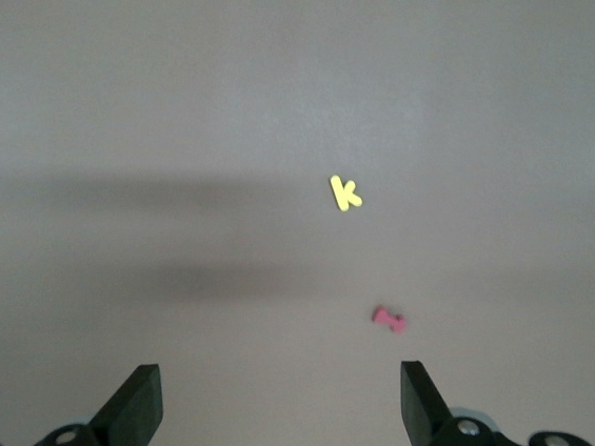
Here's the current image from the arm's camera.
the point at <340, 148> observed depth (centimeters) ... 38.3
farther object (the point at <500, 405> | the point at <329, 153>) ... point at <500, 405>
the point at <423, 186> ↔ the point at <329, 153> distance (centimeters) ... 10.0
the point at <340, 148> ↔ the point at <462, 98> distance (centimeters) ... 12.9
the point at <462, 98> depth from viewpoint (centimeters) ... 38.6
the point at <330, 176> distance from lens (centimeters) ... 38.6
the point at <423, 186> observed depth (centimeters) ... 39.6
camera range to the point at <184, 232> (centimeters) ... 38.3
